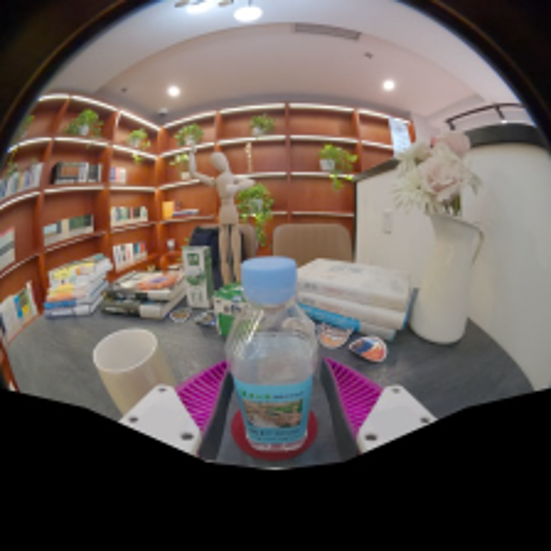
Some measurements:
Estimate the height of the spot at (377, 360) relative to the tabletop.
0.000 m
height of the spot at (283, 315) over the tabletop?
0.149 m
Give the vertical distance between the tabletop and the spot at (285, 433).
0.052 m
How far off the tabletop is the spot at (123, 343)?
0.073 m
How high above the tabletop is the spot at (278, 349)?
0.134 m
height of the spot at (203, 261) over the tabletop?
0.105 m
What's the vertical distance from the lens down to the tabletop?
0.205 m
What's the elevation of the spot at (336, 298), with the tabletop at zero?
0.052 m
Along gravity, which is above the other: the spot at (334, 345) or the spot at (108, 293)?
The spot at (108, 293)
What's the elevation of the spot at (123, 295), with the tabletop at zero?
0.033 m
